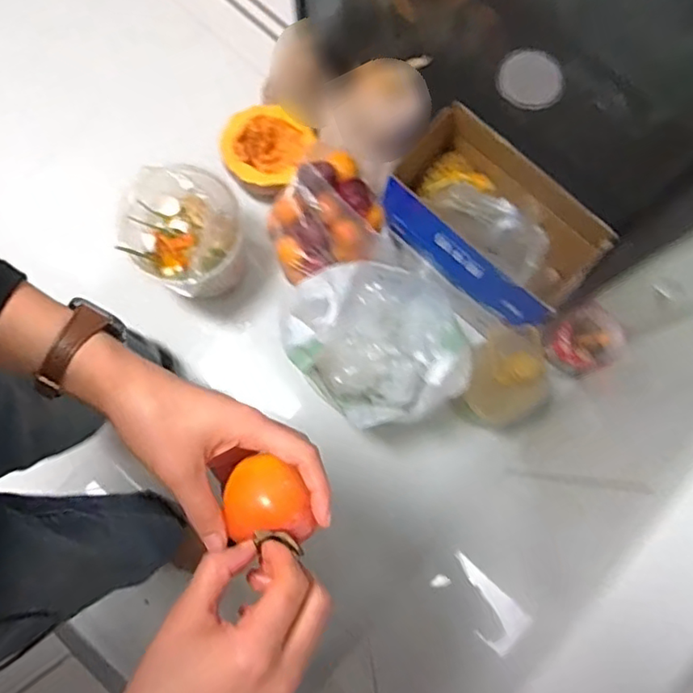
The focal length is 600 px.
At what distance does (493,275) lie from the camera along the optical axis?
3.695ft

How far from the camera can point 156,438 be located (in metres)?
0.35

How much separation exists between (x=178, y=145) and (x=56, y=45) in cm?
48.4

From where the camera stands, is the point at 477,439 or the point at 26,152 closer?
the point at 477,439

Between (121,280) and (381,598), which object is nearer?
(381,598)

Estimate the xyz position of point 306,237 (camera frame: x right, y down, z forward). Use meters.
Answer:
(-0.085, -0.230, 1.267)

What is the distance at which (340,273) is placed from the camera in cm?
111.6

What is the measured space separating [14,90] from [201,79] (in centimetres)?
64.5

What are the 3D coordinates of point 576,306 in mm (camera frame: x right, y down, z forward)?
(460, -80, 1197)

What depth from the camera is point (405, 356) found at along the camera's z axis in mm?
1219

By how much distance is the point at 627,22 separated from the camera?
1.33m

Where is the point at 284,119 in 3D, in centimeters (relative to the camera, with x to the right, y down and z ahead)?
(-14.1, -52.0, 137.0)

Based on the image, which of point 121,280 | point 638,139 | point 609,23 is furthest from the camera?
point 121,280

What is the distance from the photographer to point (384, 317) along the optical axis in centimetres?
116.2

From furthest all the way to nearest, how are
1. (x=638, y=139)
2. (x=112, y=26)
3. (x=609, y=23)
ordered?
(x=112, y=26), (x=609, y=23), (x=638, y=139)

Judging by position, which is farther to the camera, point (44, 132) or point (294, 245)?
point (44, 132)

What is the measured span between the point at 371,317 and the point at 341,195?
0.26m

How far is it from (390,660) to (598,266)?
0.84 metres

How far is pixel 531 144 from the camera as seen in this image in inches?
49.35

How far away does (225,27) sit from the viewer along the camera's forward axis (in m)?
1.95

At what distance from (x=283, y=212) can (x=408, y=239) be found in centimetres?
27.4

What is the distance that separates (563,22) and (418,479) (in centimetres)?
112.1

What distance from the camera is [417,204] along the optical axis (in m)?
1.19
